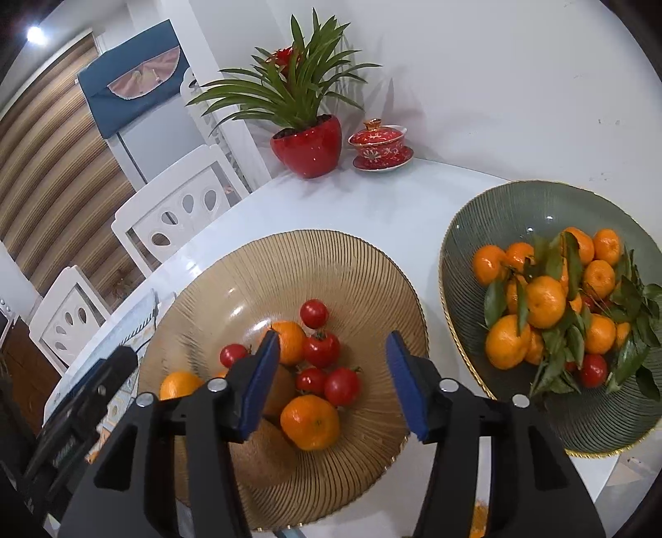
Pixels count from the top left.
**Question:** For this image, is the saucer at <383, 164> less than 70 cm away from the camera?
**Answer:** Yes.

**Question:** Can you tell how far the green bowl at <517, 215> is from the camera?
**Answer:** Approximately 20.4 cm.

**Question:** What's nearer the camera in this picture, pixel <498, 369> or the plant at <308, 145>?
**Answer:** That would be pixel <498, 369>.

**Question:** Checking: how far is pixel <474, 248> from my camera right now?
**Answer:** Looks like 20.3 cm.

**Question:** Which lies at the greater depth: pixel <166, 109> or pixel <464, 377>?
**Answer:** That's pixel <166, 109>.

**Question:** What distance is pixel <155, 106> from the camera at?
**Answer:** About 67.6 cm from the camera.

